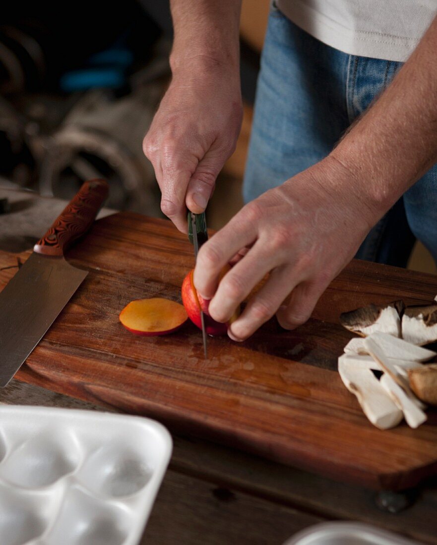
Looking at this photo, what's the depth of the nectarine half at (153, 316)? Report lengths in centimetres. Just the number.
69.9
How long is the nectarine half at (153, 316) please? Report lengths in centimetres. Just the number.
6.0
Please report the distance between the lens and the paring knife at (197, 242). Report lengths in centimetres. Just the number.
69.6
